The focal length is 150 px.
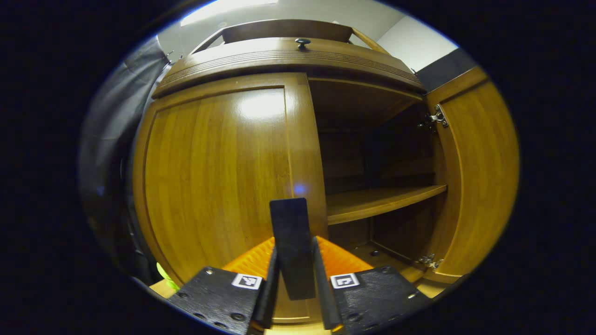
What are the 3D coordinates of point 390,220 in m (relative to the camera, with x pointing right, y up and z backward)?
(0.310, -0.193, -0.398)

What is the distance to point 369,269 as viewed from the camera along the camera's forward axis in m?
0.063

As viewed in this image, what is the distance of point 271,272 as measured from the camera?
0.074 m

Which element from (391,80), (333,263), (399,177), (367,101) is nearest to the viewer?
(333,263)

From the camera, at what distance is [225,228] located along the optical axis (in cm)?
13.0

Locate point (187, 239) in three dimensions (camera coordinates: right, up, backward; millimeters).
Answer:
(-130, -94, -121)

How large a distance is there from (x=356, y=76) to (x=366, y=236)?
61.6 cm

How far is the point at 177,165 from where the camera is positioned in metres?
0.131

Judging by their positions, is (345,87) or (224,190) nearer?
(224,190)

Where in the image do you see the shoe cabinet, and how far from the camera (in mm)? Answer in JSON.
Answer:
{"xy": [289, 58], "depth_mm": 157}

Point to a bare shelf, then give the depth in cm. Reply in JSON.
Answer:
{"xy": [381, 202], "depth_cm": 17.9}

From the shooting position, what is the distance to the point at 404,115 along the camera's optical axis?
0.267m

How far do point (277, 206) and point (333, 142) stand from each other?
440 millimetres

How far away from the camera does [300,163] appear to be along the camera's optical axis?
0.146m

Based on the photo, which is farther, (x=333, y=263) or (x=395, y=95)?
(x=395, y=95)

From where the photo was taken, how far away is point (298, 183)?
5.63 inches

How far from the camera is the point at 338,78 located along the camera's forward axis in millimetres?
180

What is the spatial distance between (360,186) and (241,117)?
466 mm

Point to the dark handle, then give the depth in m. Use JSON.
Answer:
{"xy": [291, 219], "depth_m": 0.106}

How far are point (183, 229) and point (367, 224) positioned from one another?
0.597 meters
